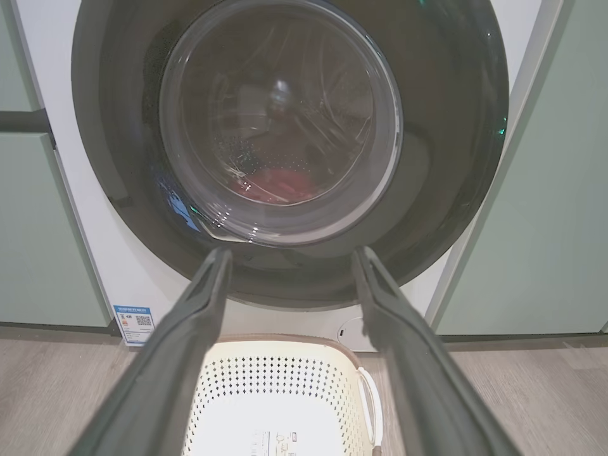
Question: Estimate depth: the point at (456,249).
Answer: Estimated at 21.4 in.

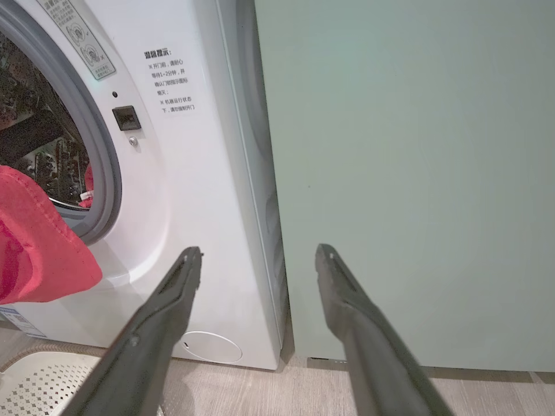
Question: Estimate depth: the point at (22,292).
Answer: Estimated at 9.8 in.

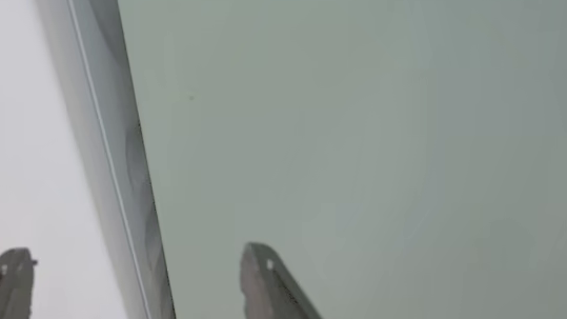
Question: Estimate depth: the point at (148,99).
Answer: Estimated at 11.2 in.

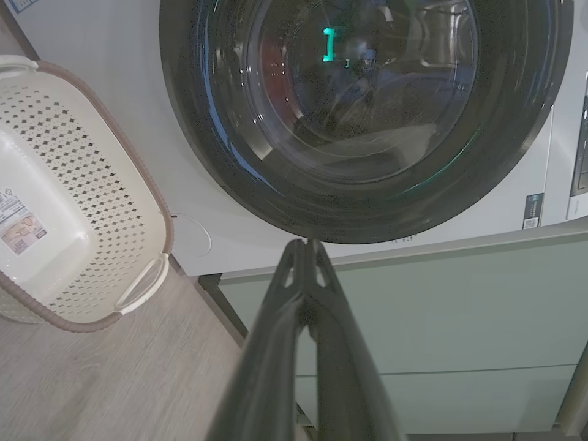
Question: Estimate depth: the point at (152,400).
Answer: Estimated at 23.6 in.

